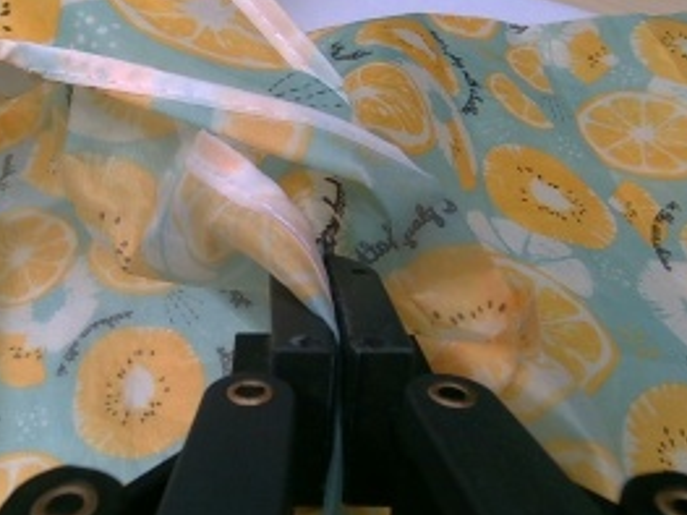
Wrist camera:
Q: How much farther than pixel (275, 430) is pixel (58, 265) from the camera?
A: ~129 millimeters
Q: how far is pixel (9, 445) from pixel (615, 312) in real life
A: ~195 millimeters
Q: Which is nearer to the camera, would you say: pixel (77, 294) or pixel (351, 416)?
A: Pixel (351, 416)
